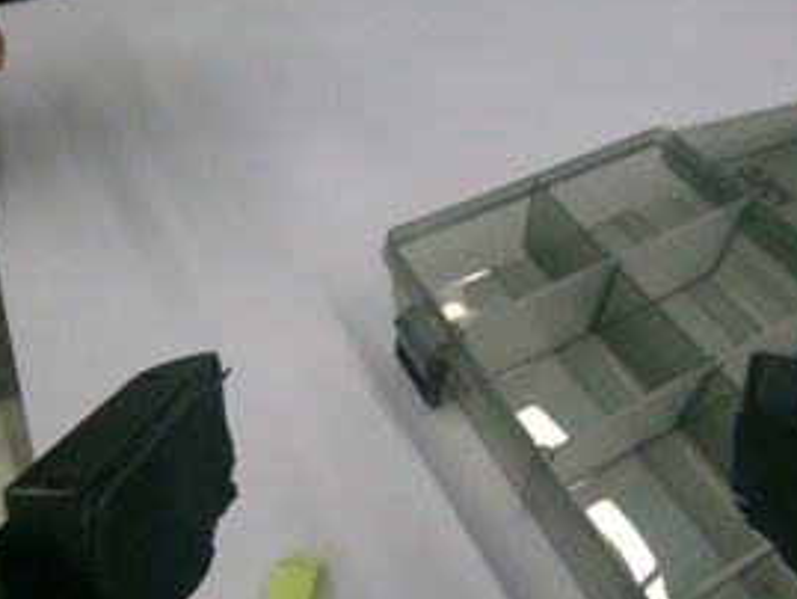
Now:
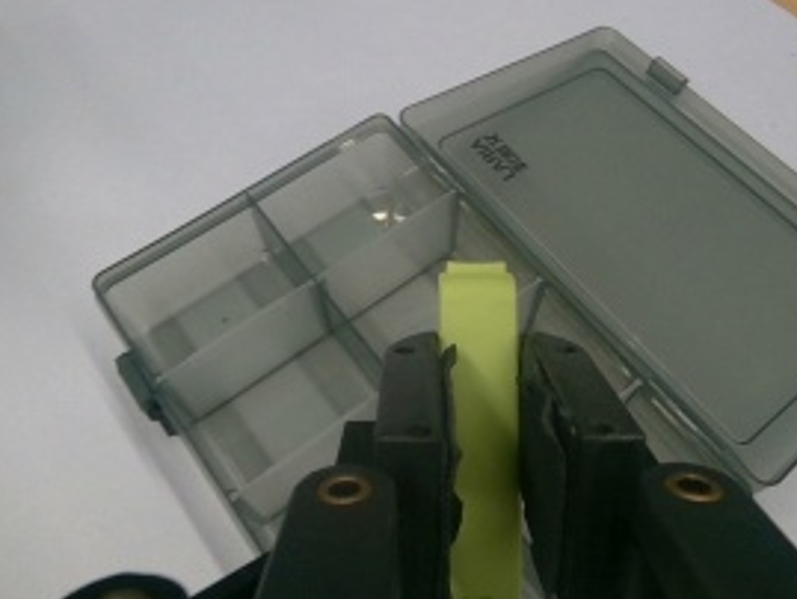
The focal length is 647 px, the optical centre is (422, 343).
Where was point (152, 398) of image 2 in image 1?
[436, 355]
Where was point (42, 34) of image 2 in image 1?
[302, 56]
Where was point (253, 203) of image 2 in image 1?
[541, 189]
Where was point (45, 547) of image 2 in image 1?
[290, 501]
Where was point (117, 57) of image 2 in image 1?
[369, 80]
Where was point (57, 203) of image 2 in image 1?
[312, 189]
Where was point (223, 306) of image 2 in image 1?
[477, 296]
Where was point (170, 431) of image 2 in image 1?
[430, 401]
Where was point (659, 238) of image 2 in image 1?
out of view
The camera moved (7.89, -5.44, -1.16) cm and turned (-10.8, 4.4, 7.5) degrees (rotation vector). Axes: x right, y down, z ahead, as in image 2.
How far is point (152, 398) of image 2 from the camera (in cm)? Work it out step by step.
In image 1: (436, 355)
Lens distortion: small
Corrected for the turn = (436, 355) rotated by (10.8, -4.4, -7.5) degrees = (379, 234)
Disparity in x = 379 − 152 = 227 px
Pixels from centre = 379 − 422 = -43 px
Depth = (focal length × move right − pixels from centre × move ahead) / disparity = (647 × 7.89 − (-43) × (-1.16)) / 227 = (5104.83 − 49.88) / 227 = 5054.95 / 227 = 22.3 cm
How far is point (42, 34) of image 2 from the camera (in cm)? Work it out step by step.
In image 1: (302, 56)
Lens distortion: small
Corrected for the turn = (302, 56) rotated by (10.8, -4.4, -7.5) degrees = (183, -88)
Disparity in x = 183 − 42 = 141 px
Pixels from centre = 183 − 422 = -239 px
Depth = (focal length × move right − pixels from centre × move ahead) / disparity = (647 × 7.89 − (-239) × (-1.16)) / 141 = (5104.83 − 277.24) / 141 = 4827.59 / 141 = 34.2 cm
